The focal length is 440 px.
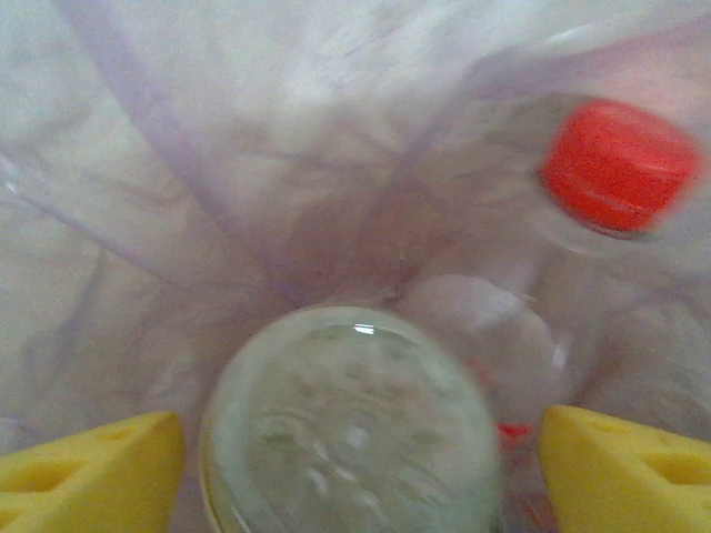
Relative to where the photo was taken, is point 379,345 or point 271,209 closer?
point 379,345

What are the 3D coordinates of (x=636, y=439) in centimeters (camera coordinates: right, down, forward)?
(4.8, 2.9, 7.3)

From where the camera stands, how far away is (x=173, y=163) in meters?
0.108

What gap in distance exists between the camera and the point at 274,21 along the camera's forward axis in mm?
89

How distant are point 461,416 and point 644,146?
0.072m

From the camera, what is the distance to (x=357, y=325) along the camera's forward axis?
0.261 ft

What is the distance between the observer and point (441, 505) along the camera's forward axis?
0.071 metres

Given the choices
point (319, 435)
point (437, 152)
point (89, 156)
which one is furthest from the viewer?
point (437, 152)

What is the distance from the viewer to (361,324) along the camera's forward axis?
8.0cm

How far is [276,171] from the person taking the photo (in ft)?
0.400

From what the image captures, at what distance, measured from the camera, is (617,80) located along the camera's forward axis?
0.325ft

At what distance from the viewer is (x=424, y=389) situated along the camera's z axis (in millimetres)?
75

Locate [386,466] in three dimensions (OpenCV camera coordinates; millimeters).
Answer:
(5, 33, 72)

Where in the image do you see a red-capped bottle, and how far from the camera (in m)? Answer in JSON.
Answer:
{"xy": [621, 167], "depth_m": 0.095}

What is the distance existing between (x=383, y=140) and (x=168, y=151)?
0.056 metres

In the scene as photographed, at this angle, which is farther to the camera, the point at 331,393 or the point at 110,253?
the point at 110,253

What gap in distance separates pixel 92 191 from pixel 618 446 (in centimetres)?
11.9

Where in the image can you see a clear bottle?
[350,426]
